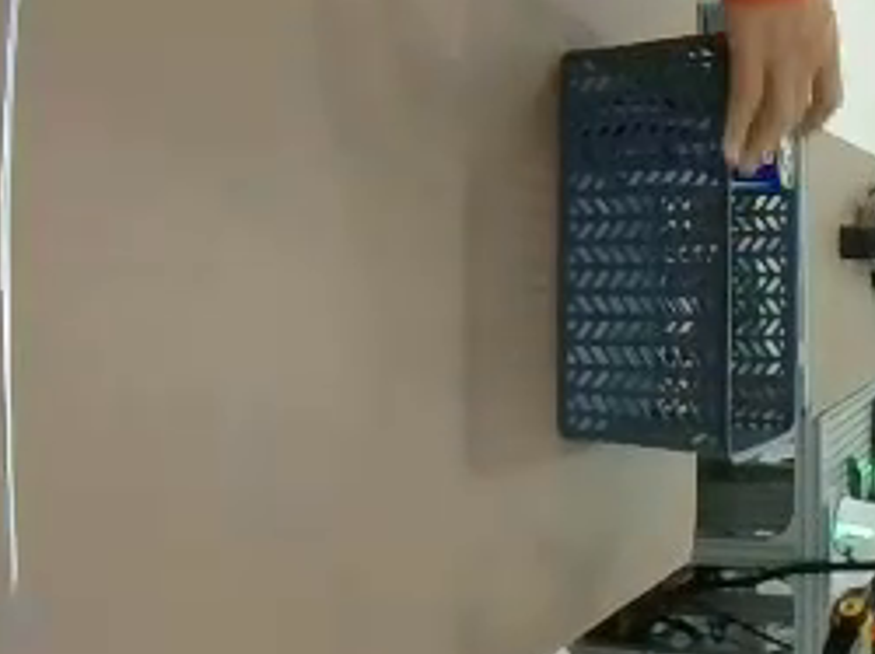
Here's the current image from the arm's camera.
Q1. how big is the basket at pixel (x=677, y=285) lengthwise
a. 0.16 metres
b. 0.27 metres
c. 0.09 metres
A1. b

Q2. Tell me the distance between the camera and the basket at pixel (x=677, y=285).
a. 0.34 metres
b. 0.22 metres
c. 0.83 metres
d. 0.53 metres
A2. c

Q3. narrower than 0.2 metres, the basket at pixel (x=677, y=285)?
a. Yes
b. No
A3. a

